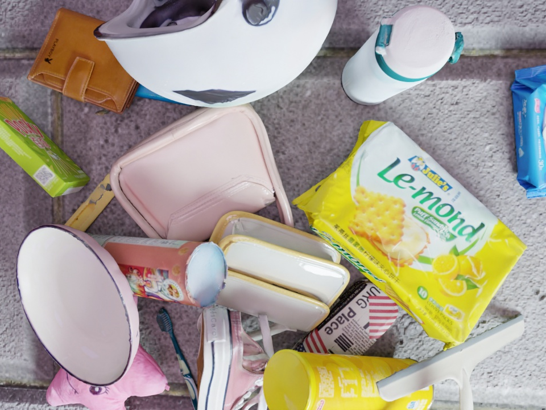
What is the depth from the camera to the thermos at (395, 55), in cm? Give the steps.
Edge pixels: (342, 87), (452, 23)
Actual size parallel to the image plane ≈ 12.9 cm
Size in the image = √((452 − 342)² + (87 − 23)²) = 127 px
Focal length ≈ 520 px
Distance = focal length × actual size / size in the image = 520 × 12.9 / 127 = 52.8 cm
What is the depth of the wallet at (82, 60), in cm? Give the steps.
Edge pixels: (42, 43), (138, 84)
Actual size parallel to the image plane ≈ 12.8 cm
Size in the image = √((138 − 42)² + (84 − 43)²) = 104 px
Distance = focal length × actual size / size in the image = 520 × 12.8 / 104 = 64.0 cm
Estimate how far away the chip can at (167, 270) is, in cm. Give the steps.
Edge pixels: (98, 243), (223, 252)
Actual size parallel to the image plane ≈ 14.4 cm
Size in the image = √((223 − 98)² + (252 − 243)²) = 125 px
Distance = focal length × actual size / size in the image = 520 × 14.4 / 125 = 59.9 cm
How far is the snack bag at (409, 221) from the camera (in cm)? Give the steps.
Edge pixels: (341, 165), (490, 301)
Actual size parallel to the image plane ≈ 23.2 cm
Size in the image = √((490 − 341)² + (301 − 165)²) = 202 px
Distance = focal length × actual size / size in the image = 520 × 23.2 / 202 = 59.7 cm
